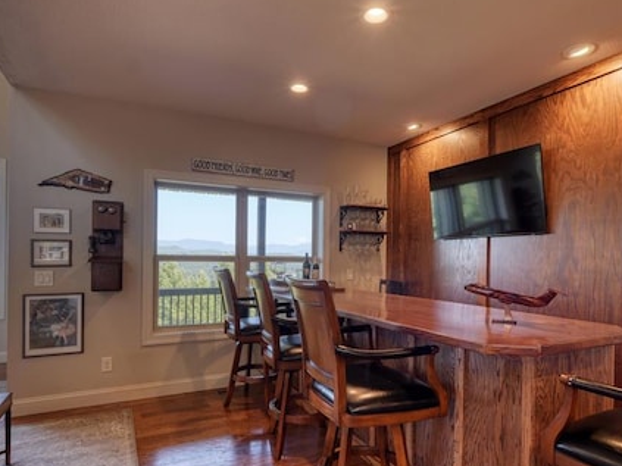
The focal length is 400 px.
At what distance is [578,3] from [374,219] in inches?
113

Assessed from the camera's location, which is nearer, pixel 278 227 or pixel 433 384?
pixel 433 384

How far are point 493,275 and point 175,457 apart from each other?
280cm

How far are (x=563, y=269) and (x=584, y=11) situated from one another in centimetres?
164

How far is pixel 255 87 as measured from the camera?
3.30 metres

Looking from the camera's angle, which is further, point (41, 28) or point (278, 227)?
point (278, 227)

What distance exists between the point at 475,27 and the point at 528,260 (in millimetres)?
1762

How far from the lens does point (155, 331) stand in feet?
12.3

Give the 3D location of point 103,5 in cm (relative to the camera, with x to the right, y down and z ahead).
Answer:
(-109, -120, 231)

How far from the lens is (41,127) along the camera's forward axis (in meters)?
3.46

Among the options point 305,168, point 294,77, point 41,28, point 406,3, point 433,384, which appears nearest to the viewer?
point 433,384

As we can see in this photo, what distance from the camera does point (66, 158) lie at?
3.51 meters

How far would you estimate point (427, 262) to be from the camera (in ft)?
13.8

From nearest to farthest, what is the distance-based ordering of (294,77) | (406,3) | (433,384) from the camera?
1. (433,384)
2. (406,3)
3. (294,77)

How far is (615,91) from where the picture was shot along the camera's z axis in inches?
103

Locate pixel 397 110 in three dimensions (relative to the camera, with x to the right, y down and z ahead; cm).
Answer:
(81, -110, 371)

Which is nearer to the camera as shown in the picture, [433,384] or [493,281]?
[433,384]

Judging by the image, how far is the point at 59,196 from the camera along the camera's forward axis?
3.46 metres

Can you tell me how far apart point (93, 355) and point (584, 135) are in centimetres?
420

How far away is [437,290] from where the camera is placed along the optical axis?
13.3 ft

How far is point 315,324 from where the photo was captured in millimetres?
1707

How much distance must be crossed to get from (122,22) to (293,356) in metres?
2.21

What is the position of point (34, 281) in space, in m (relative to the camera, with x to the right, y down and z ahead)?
(-2.20, 0.40, 3.35)
